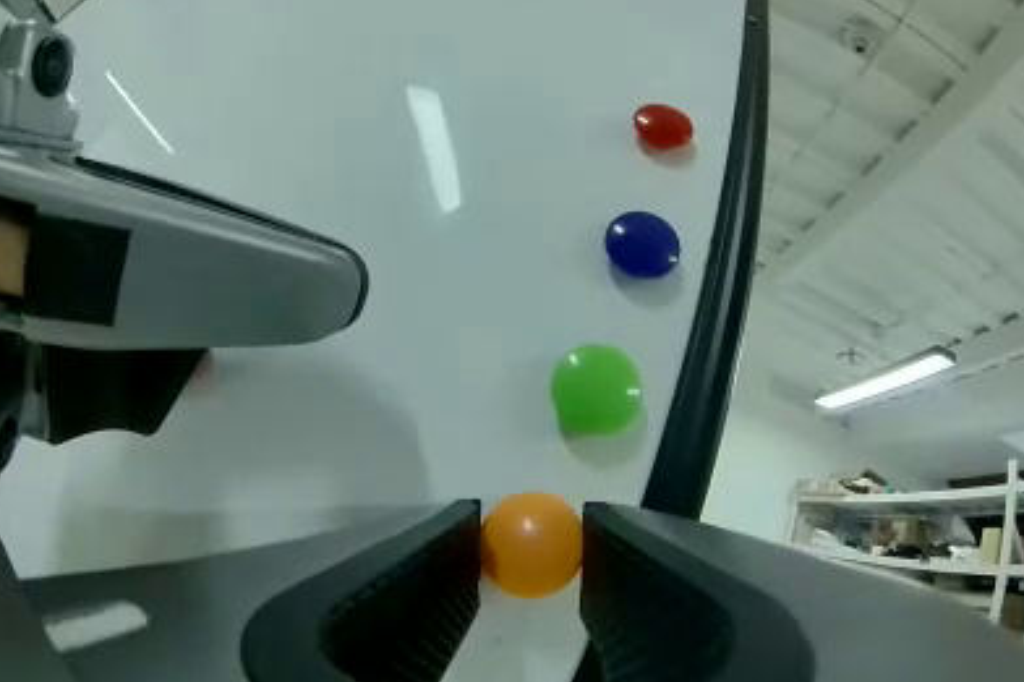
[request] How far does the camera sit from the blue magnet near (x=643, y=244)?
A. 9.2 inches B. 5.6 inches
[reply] B
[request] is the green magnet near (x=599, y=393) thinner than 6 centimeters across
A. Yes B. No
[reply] A
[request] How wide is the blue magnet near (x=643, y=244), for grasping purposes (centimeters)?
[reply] 2.7 centimeters
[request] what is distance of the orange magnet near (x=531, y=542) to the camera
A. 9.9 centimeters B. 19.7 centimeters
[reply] A
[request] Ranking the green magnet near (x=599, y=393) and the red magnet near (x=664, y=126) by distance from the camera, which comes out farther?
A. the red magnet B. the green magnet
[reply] A
